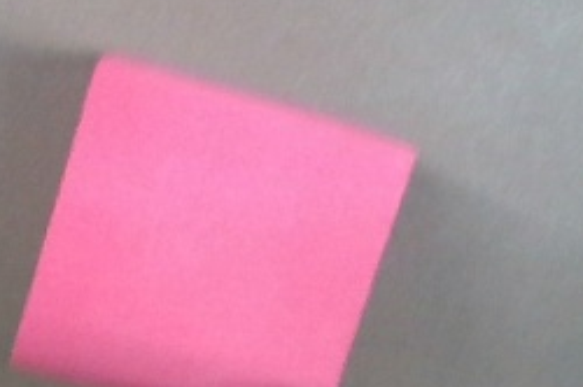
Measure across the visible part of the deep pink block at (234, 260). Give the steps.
Physical span: about 5.8 cm
Edges: (54, 207), (367, 299)
Span in pixels = sqrt((367 - 54)^2 + (299 - 207)^2) = 326 px
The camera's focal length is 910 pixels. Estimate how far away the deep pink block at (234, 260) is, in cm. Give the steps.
Distance = focal length * physical span / span in pixels = 910 * 5.8 / 326 = 16.2 cm
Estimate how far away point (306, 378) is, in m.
0.163
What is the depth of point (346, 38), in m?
0.214
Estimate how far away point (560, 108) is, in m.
0.215
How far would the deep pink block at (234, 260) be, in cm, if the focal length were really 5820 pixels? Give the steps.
Distance = focal length * physical span / span in pixels = 5820 * 5.8 / 326 = 103.5 cm
